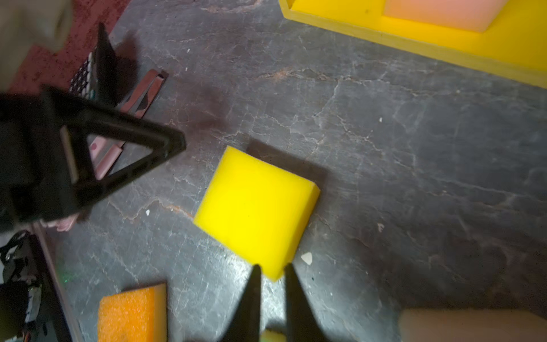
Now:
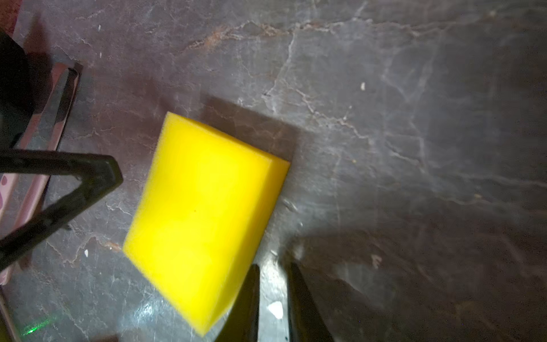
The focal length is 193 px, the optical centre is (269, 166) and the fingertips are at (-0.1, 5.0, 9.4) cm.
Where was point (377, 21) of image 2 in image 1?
[392, 83]
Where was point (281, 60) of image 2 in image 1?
[328, 96]
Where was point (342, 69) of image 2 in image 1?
[368, 108]
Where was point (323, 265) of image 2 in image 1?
[344, 228]
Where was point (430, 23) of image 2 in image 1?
[423, 90]
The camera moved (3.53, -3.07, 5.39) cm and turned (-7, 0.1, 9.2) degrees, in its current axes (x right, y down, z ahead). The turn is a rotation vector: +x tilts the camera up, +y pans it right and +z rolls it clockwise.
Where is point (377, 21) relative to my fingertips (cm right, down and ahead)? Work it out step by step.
Same point in image 1: (392, 83)
Lens distortion: small
With the camera's turn undone = (392, 83) rotated by (7, -0.1, -9.2) degrees = (382, 33)
Parallax in y = 33 - 21 = 12 px
Pixels from centre = 33 - 166 = -133 px
Depth = (focal length * move down - pixels from centre * move ahead) / parallax = (193 * (-3.07) - (-133) * 5.39) / 12 = (-592.51 - (-716.87)) / 12 = 124.36 / 12 = 10.4 cm
Right of the camera: about 5.9 cm
Down from the camera: about -7.4 cm
Offset = (right, down, depth) - fingertips = (5.9, -7.4, 10.4) - (-0.1, 5.0, 9.4) = (6.0, -12.4, 1.0) cm
Between the fingers? no
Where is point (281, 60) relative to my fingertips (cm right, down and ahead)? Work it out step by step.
Same point in image 1: (328, 96)
Lens distortion: small
With the camera's turn undone = (328, 96) rotated by (7, -0.1, -9.2) degrees = (316, 59)
Parallax in x = 316 - 281 = 35 px
Pixels from centre = 316 - 269 = 47 px
Depth = (focal length * move right - pixels from centre * move ahead) / parallax = (193 * 3.53 - 47 * 5.39) / 35 = (681.29 - 253.33) / 35 = 427.96 / 35 = 12.2 cm
Right of the camera: about 0.7 cm
Down from the camera: about -6.3 cm
Offset = (right, down, depth) - fingertips = (0.7, -6.3, 12.2) - (-0.1, 5.0, 9.4) = (0.8, -11.3, 2.8) cm
Between the fingers? no
